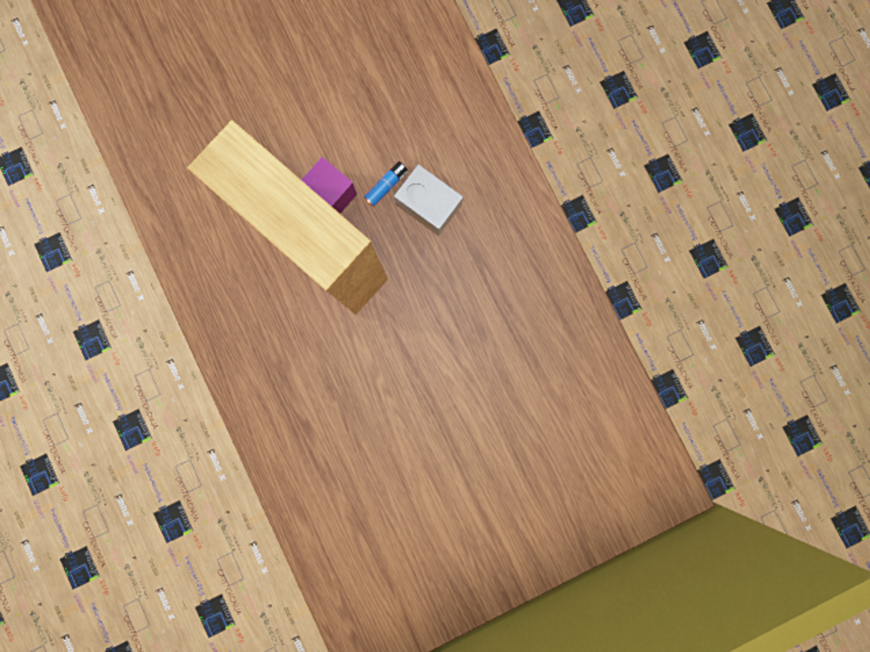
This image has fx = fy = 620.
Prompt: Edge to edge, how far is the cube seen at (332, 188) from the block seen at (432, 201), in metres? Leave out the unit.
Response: 0.05

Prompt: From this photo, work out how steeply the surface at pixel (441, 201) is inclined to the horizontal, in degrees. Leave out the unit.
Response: 0

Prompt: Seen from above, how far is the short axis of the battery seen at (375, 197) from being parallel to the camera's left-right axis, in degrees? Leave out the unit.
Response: 40

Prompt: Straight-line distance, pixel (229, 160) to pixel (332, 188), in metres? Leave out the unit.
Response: 0.19

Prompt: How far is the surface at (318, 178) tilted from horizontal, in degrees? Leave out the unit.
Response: 0

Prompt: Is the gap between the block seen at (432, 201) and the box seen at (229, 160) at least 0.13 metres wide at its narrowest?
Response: no

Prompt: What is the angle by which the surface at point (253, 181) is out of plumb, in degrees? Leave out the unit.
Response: 90

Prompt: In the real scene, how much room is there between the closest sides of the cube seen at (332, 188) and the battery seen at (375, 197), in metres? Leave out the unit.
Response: 0.01

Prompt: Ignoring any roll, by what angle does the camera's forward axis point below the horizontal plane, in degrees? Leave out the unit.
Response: 85

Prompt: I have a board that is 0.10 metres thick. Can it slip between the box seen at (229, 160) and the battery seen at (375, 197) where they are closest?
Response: no

